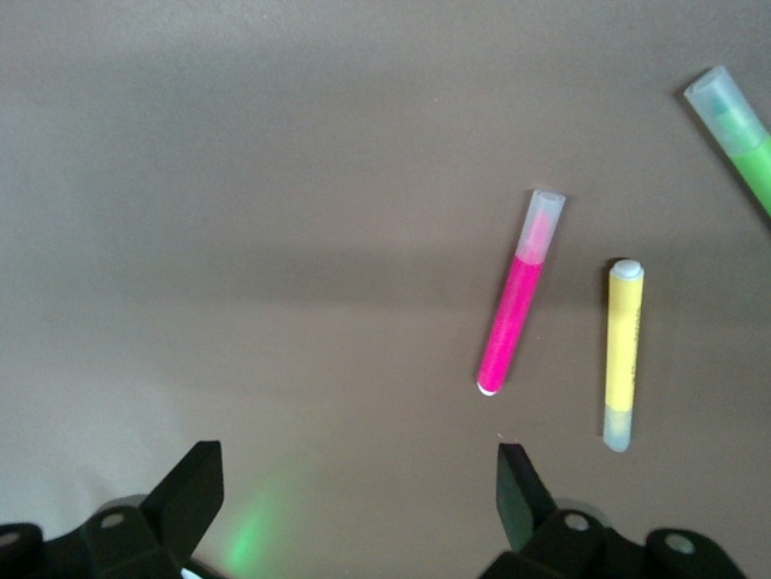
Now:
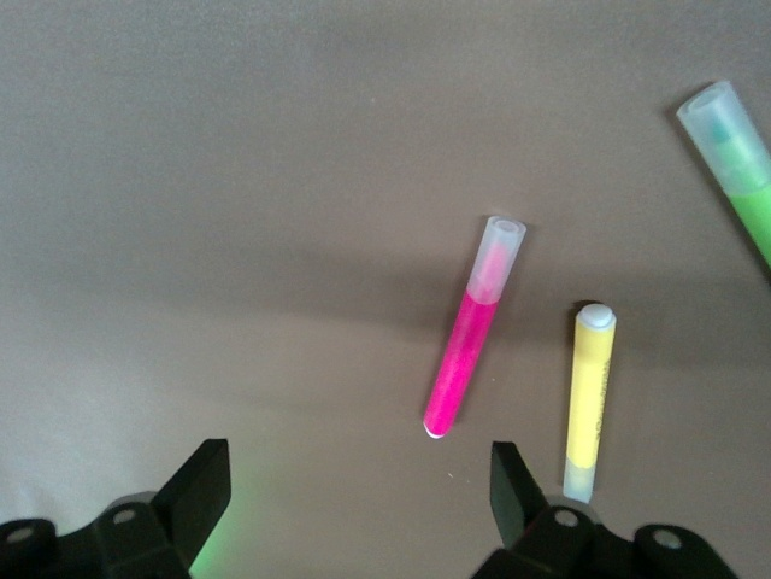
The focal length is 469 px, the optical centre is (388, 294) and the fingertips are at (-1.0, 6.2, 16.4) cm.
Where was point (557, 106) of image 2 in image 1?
[586, 95]
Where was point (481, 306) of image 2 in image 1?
[530, 267]
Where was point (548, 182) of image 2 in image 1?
[581, 158]
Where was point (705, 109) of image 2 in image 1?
[706, 88]
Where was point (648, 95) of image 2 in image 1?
[660, 82]
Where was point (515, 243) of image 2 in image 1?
[556, 210]
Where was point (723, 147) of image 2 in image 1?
[723, 117]
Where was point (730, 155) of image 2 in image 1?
[729, 122]
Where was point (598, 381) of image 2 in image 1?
[631, 327]
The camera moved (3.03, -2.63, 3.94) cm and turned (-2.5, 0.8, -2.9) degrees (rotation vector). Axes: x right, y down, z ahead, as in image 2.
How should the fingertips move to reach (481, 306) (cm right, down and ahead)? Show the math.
In image 1: (530, 267)
Lens distortion: small
With the camera's turn undone = (530, 267) rotated by (2.5, -0.8, 2.9) degrees = (525, 254)
Disparity in y = 254 - 306 = -52 px
Pixels from centre = 254 - 294 = -40 px
Depth = (focal length × move down - pixels from centre × move ahead) / disparity = (469 × (-2.63) - (-40) × 3.94) / (-52) = (-1233.47 - (-157.6)) / (-52) = -1075.87 / (-52) = 20.7 cm
Right of the camera = (x - centre x) × depth / focal length = (481 - 388) × 20.7 / 469 = 4.1 cm
Down from the camera = (y - centre y) × depth / focal length = (306 - 294) × 20.7 / 469 = 0.5 cm
Offset = (right, down, depth) - fingertips = (4.1, 0.5, 20.7) - (-1.0, 6.2, 16.4) = (5.1, -5.7, 4.3) cm
Is that point where the fingertips would close? no
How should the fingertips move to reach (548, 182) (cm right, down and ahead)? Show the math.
In image 1: (581, 158)
Lens distortion: small
With the camera's turn undone = (581, 158) rotated by (2.5, -0.8, 2.9) degrees = (583, 146)
Disparity in y = 146 - 182 = -36 px
Pixels from centre = 146 - 294 = -148 px
Depth = (focal length × move down - pixels from centre × move ahead) / disparity = (469 × (-2.63) - (-148) × 3.94) / (-36) = (-1233.47 - (-583.12)) / (-36) = -650.35 / (-36) = 18.1 cm
Right of the camera = (x - centre x) × depth / focal length = (548 - 388) × 18.1 / 469 = 6.2 cm
Down from the camera = (y - centre y) × depth / focal length = (182 - 294) × 18.1 / 469 = -4.3 cm
Offset = (right, down, depth) - fingertips = (6.2, -4.3, 18.1) - (-1.0, 6.2, 16.4) = (7.2, -10.5, 1.7) cm
Is that point where the fingertips would close? no
